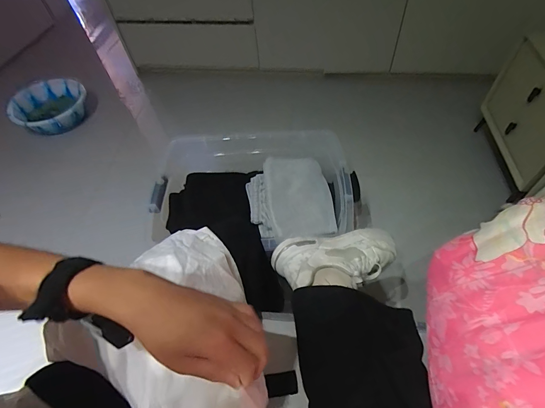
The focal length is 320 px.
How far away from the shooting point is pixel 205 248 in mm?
530

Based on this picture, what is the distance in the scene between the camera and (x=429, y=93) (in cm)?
162.9

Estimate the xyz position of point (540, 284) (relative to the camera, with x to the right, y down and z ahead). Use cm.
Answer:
(27.6, 8.3, 31.0)

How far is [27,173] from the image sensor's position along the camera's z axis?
1.522 meters

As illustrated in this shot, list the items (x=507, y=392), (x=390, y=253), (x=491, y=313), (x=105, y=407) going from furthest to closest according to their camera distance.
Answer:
(x=390, y=253) > (x=105, y=407) > (x=491, y=313) > (x=507, y=392)

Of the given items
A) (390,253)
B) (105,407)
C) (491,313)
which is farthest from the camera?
(390,253)

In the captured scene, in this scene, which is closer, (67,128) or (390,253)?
(390,253)

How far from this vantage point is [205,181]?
3.357ft

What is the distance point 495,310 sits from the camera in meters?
0.331

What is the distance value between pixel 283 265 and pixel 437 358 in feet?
0.986

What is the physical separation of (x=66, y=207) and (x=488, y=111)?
6.519 ft

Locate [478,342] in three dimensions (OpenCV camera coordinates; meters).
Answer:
(0.227, 0.152, 0.336)

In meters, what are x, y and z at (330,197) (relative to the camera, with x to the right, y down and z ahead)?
(0.182, -0.021, 0.977)

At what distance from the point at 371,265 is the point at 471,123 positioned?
4.316 ft

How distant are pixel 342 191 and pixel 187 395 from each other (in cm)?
72.0

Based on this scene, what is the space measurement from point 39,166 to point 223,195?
3.345 ft

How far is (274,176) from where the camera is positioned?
101.6 centimetres

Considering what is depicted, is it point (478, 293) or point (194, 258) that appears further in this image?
point (194, 258)

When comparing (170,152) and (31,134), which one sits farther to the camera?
(31,134)

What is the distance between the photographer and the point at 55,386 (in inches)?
17.91

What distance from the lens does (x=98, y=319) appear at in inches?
12.74

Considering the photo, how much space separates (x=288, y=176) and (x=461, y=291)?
696 mm

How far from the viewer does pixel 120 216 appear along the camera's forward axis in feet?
4.990
